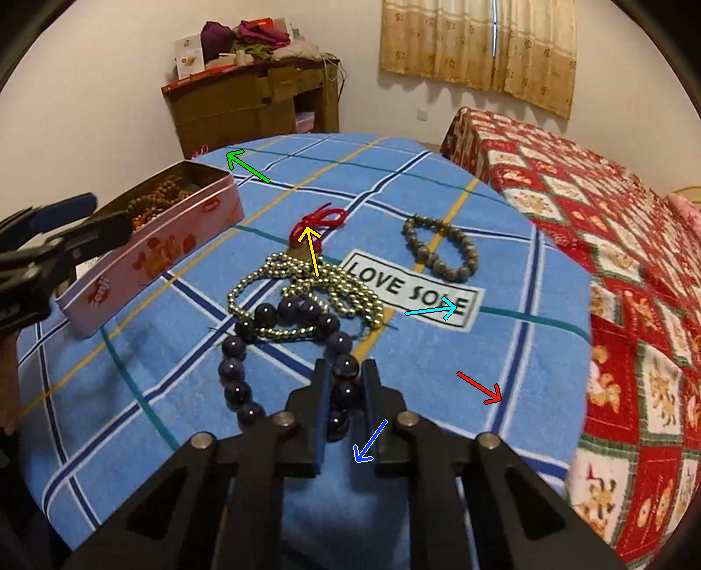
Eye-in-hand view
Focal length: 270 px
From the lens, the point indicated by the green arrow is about 0.365 meters away.
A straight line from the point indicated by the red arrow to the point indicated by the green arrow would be 0.465 meters long.
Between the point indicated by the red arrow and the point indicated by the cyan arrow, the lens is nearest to the point indicated by the red arrow.
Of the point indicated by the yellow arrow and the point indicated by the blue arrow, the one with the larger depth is the point indicated by the yellow arrow.
